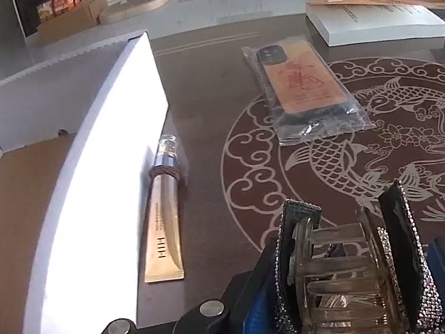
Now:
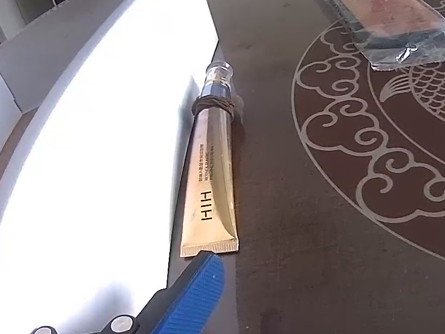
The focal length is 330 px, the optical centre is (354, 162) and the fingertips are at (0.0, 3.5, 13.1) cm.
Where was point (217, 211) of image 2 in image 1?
[169, 251]
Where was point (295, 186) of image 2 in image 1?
[220, 235]
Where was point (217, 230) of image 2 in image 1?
[169, 264]
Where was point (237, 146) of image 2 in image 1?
[182, 203]
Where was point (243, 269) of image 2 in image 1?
[187, 291]
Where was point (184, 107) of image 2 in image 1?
[143, 172]
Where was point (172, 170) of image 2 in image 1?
[136, 220]
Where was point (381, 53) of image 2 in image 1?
[289, 129]
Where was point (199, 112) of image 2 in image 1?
[154, 177]
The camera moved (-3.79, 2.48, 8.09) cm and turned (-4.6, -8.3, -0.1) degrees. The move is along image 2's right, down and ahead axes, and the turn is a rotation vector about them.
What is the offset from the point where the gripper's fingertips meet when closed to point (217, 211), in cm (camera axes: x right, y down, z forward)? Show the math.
In image 1: (169, 251)
Lens distortion: too large to triangulate
Depth by eye: about 16.5 cm
Right of the camera: about -7.4 cm
Down from the camera: about 2.6 cm
Offset = (right, down, depth) - fingertips = (-7.4, 2.6, 16.5) - (0.0, 3.5, 13.1) = (-7.4, -0.9, 3.4) cm
Is that point where the fingertips would close? no
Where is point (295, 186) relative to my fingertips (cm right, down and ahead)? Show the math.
In image 1: (220, 235)
Lens distortion: too large to triangulate
Depth by eye: about 18.4 cm
Right of the camera = (x - centre x) * depth / focal length = (295 - 354) * 18.4 / 330 = -3.3 cm
Down from the camera = (y - centre y) * depth / focal length = (186 - 162) * 18.4 / 330 = 1.3 cm
Offset = (right, down, depth) - fingertips = (-3.3, 1.3, 18.4) - (0.0, 3.5, 13.1) = (-3.3, -2.2, 5.3) cm
Is that point where the fingertips would close? no
